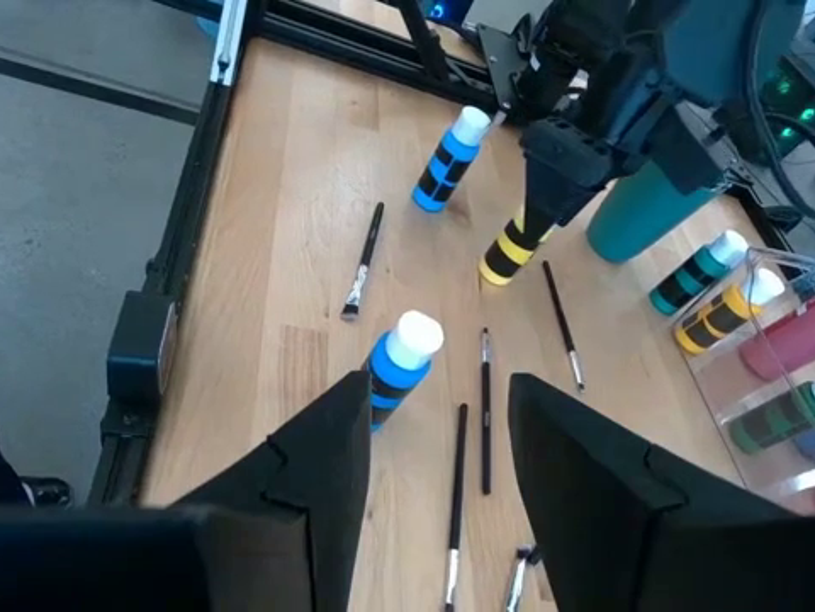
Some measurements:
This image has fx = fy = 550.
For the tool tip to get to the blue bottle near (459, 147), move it two inches right, one inch up and fifteen inches forward.
